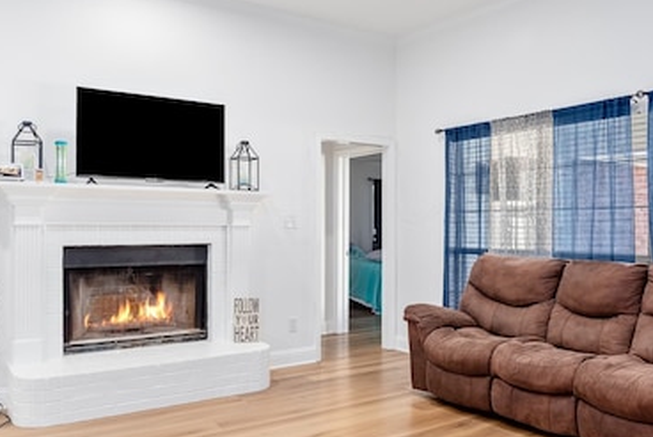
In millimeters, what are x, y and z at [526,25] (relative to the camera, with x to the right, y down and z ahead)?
(1607, -1539, 4973)

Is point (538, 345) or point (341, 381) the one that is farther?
point (341, 381)

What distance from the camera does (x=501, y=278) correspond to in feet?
14.7

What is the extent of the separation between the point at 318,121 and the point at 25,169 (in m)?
2.46

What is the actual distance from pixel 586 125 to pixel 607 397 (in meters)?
2.12

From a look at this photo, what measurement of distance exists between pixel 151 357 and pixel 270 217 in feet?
5.23

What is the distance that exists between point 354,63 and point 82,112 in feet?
8.37

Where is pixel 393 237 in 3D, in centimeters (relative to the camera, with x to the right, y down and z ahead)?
(66, 19, 607)

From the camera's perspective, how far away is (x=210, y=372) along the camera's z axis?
444 centimetres

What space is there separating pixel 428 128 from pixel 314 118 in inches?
42.5

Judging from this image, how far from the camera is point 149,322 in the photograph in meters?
4.95

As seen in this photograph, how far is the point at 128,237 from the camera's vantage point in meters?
4.63

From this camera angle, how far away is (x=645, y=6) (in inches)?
163

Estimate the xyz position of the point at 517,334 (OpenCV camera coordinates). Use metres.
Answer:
(1.34, 0.81, 4.21)

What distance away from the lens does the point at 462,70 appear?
5513mm

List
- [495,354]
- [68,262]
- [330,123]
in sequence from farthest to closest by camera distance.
[330,123] → [68,262] → [495,354]

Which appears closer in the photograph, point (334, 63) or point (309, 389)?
point (309, 389)

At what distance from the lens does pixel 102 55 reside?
469 centimetres

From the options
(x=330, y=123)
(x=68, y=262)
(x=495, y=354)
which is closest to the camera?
(x=495, y=354)

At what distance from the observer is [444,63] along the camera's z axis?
5.69 meters

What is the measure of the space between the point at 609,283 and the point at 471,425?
1264mm

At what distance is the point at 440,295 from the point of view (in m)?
5.58

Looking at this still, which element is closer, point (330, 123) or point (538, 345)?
point (538, 345)
